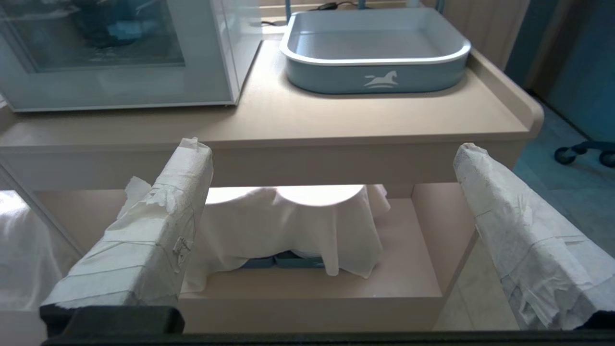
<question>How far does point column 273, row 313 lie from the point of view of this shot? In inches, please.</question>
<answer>33.1 inches</answer>
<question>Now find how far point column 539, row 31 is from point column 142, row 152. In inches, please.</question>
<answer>100.6 inches</answer>
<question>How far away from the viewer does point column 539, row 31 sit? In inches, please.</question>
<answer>81.0 inches</answer>
